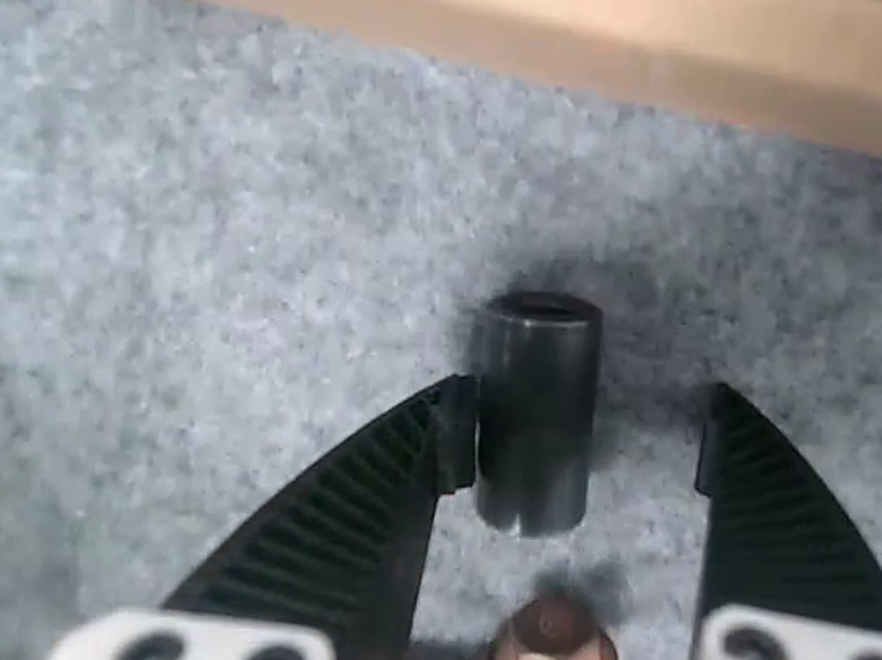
From one end to the other, the black sleeve is roughly 4 centimetres.
